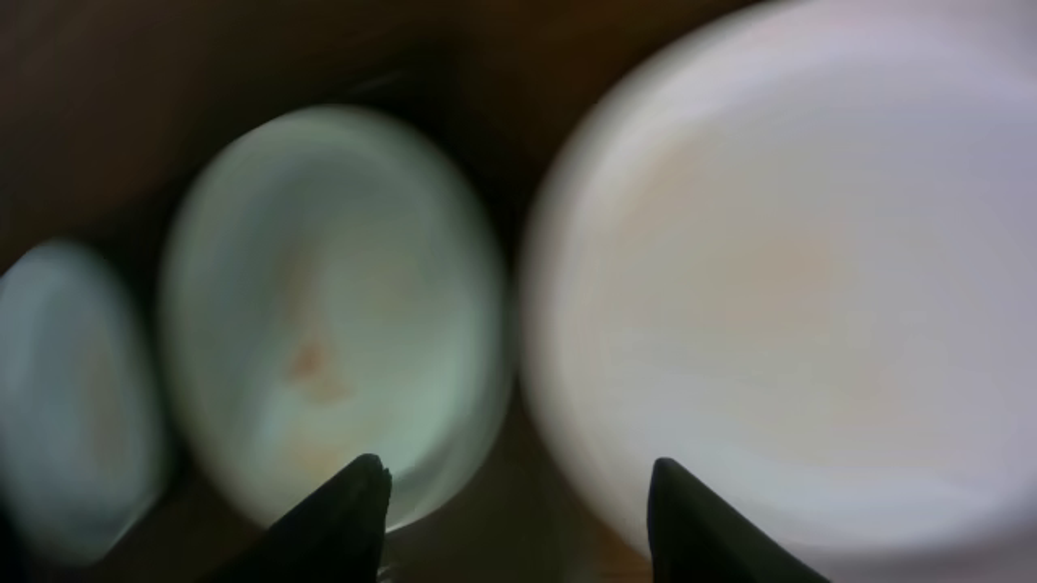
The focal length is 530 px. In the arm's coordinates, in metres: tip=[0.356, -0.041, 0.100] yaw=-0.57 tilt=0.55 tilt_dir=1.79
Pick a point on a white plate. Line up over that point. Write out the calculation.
White plate: pixel (780, 292)
Going straight down, the gripper lands at: (631, 372)
Offset right in the image ≈ 0.048 m
Offset up in the image ≈ 0.031 m
Image right, in the arm's axes = (cos(yaw), sin(yaw)) = (cos(-0.57), sin(-0.57)) = (0.842, -0.540)
Image up, in the arm's axes = (-sin(yaw), cos(yaw)) = (0.540, 0.842)
Move = offset right × image right + offset up × image up = 0.048 × (0.842, -0.540) + 0.031 × (0.540, 0.842) = (0.057, 0.000) m
New position = tip + move = (0.356, -0.041) + (0.057, 0.000) = (0.413, -0.041) m
Length of the move = √(0.057² + 0.000²) = 0.057 m
Lined up to begin with (within 0.02 m)? 0.057 ≥ 0.02, so no
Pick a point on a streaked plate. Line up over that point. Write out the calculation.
Streaked plate: pixel (323, 308)
Going straight down, the gripper lands at: (631, 372)
Offset right in the image ≈ -0.146 m
Offset up in the image ≈ 0.018 m
Image right, in the arm's axes = (cos(yaw), sin(yaw)) = (cos(-0.57), sin(-0.57)) = (0.842, -0.540)
Image up, in the arm's axes = (-sin(yaw), cos(yaw)) = (0.540, 0.842)
Move = offset right × image right + offset up × image up = -0.146 × (0.842, -0.540) + 0.018 × (0.540, 0.842) = (-0.113, 0.094) m
New position = tip + move = (0.356, -0.041) + (-0.113, 0.094) = (0.243, 0.053) m
Length of the move = √((-0.113)² + 0.094²) = 0.147 m
Lined up to begin with (within 0.02 m)? 0.147 ≥ 0.02, so no
